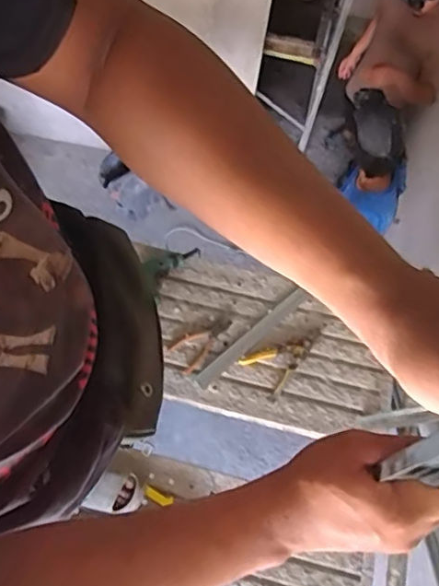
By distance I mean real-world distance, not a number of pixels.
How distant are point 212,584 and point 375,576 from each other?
1161mm

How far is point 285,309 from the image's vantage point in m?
1.592

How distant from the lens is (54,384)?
0.449 meters

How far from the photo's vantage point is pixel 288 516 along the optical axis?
1.290ft

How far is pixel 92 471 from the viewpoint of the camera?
20.95 inches

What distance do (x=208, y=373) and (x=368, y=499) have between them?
1155 mm

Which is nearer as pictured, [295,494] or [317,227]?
[317,227]

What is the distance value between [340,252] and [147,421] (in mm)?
369

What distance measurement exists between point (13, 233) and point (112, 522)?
8.37 inches

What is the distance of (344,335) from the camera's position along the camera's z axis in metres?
1.584

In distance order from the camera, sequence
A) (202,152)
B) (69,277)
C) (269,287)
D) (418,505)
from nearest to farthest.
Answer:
(202,152) < (418,505) < (69,277) < (269,287)

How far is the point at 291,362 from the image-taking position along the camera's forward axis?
1526 millimetres

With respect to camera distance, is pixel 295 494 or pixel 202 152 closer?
pixel 202 152

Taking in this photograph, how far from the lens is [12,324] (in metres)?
0.397

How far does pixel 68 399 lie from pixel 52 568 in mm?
140

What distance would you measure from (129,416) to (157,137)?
0.321 metres

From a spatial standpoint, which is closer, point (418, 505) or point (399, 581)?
point (418, 505)

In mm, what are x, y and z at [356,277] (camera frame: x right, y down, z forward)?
(61, -7, 262)

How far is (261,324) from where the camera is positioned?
5.165 feet

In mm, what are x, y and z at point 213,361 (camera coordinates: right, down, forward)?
(-15, 178, 1534)

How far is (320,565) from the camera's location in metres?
1.381

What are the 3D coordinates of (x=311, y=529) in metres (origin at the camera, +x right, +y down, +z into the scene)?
(0.060, 0.155, 0.395)

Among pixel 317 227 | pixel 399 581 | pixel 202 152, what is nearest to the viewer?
pixel 317 227
